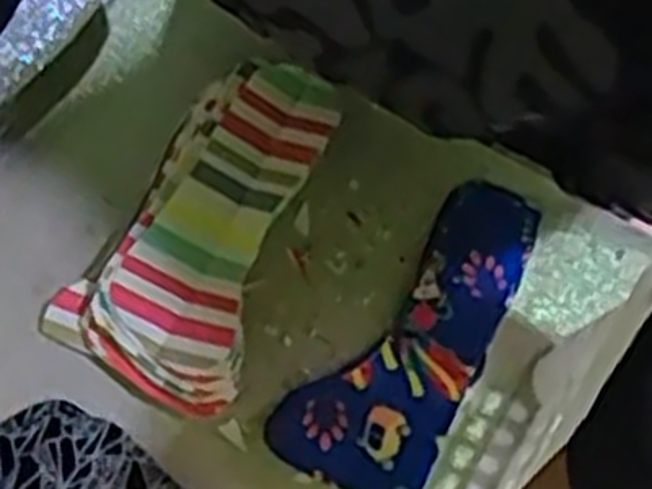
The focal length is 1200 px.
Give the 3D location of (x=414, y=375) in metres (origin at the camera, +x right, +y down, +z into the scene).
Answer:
(0.043, 0.065, 0.600)

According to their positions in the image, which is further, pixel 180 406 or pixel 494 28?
pixel 180 406

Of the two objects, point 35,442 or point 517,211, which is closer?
point 35,442

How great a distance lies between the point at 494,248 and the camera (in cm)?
62.9

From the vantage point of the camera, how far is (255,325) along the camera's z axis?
601 millimetres

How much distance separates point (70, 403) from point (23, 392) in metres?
0.02

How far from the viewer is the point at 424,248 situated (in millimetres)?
630

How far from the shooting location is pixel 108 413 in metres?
0.59

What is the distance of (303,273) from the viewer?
0.61m

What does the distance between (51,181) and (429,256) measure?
198mm

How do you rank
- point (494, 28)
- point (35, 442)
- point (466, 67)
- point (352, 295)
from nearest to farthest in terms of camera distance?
point (494, 28) < point (466, 67) < point (35, 442) < point (352, 295)

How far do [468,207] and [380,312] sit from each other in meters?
0.07

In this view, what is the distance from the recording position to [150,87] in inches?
25.34

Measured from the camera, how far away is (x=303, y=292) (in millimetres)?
611

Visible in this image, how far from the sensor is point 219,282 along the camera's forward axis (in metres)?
0.57

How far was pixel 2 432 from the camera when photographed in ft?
1.83

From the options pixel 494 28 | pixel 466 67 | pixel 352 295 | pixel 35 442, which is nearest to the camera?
pixel 494 28

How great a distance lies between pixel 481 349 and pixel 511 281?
0.04 m

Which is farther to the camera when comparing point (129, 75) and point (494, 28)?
point (129, 75)

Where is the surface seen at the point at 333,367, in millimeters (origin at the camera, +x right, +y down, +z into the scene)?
(3, 61, 599)

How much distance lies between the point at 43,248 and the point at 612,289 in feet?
0.97

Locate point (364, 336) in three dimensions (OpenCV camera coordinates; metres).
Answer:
(0.019, 0.046, 0.609)

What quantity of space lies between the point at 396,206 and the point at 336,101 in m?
0.06
